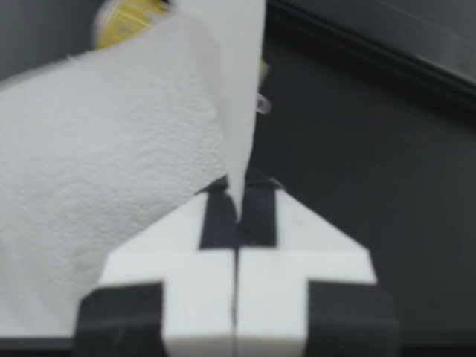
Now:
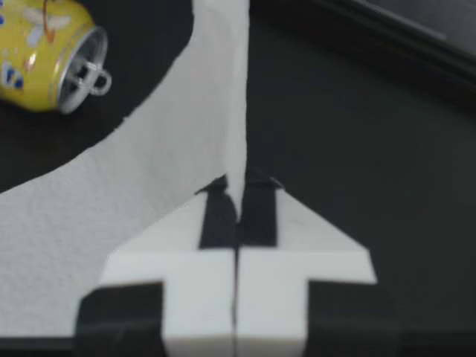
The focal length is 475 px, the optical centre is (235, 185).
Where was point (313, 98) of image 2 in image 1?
[406, 128]
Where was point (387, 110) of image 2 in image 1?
[460, 138]
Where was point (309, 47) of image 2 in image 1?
[393, 92]
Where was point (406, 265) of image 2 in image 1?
out of view
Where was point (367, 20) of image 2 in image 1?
[436, 72]
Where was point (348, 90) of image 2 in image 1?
[429, 123]
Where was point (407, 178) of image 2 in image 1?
out of view
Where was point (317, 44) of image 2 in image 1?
[399, 89]
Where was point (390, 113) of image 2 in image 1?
[464, 141]
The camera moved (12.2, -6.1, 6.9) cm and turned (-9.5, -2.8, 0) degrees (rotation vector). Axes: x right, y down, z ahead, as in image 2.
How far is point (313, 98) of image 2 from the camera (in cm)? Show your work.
Same point in image 1: (406, 128)
Lens distortion: small
With the camera's turn undone = (406, 128) rotated by (9.5, 2.8, 0) degrees = (439, 44)
Parallax in x = 439 − 313 = 126 px
Pixels from centre = 439 − 235 = 204 px
Depth = (focal length × move right − pixels from centre × move ahead) / parallax = (475 × 12.2 − 204 × 6.9) / 126 = (5795 − 1407.6) / 126 = 4387.4 / 126 = 34.8 cm
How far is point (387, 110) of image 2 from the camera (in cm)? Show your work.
Same point in image 1: (460, 138)
Lens distortion: small
With the camera's turn undone = (460, 138) rotated by (9.5, 2.8, 0) degrees = (497, 54)
Parallax in x = 497 − 387 = 110 px
Pixels from centre = 497 − 235 = 262 px
Depth = (focal length × move right − pixels from centre × move ahead) / parallax = (475 × 12.2 − 262 × 6.9) / 110 = (5795 − 1807.8) / 110 = 3987.2 / 110 = 36.2 cm
